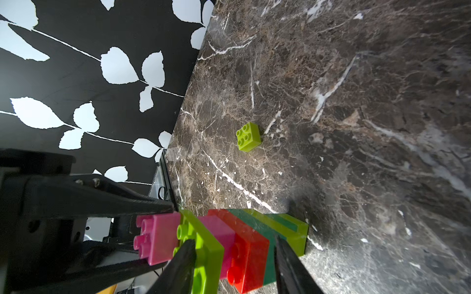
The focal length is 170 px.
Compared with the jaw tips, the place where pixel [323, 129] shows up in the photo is higher.
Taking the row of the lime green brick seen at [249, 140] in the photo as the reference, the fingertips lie below it.
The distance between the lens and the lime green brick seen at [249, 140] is 0.24 m.
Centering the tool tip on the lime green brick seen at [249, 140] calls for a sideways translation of 0.02 m right.
